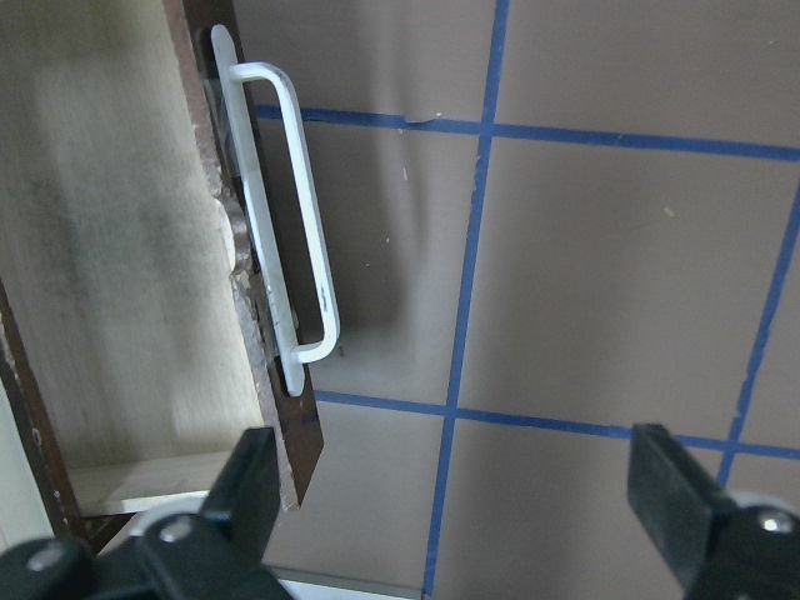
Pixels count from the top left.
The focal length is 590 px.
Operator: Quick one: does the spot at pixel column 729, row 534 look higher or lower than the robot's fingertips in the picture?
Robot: lower
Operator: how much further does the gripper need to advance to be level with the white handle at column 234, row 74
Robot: 168 mm
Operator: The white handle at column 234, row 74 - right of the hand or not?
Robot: no
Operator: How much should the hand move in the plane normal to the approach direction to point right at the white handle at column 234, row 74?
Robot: left: 106 mm / up: 122 mm
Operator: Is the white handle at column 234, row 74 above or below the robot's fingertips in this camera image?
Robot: above
